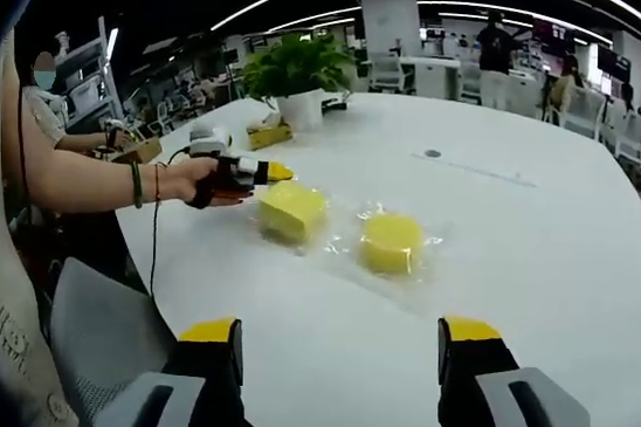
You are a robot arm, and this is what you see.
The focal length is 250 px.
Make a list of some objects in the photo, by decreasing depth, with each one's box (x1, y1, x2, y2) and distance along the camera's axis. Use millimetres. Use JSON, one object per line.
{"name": "computer monitor", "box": [223, 49, 239, 66], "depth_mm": 4240}
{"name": "white office chair", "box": [157, 101, 173, 133], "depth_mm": 4115}
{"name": "white office chair", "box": [368, 53, 411, 94], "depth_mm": 2948}
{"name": "white desk", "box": [400, 56, 461, 69], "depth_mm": 2464}
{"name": "white office chair", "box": [459, 63, 482, 104], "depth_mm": 2333}
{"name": "white office chair", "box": [508, 76, 542, 119], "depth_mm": 2010}
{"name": "cardboard box", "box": [113, 137, 163, 164], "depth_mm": 870}
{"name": "white plant pot", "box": [276, 89, 323, 132], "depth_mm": 724}
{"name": "yellow box", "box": [248, 123, 292, 151], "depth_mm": 689}
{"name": "green potted plant", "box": [243, 34, 354, 131], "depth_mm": 614}
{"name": "yellow sponge", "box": [260, 181, 326, 243], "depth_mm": 369}
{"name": "yellow sponge", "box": [360, 213, 422, 274], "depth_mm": 298}

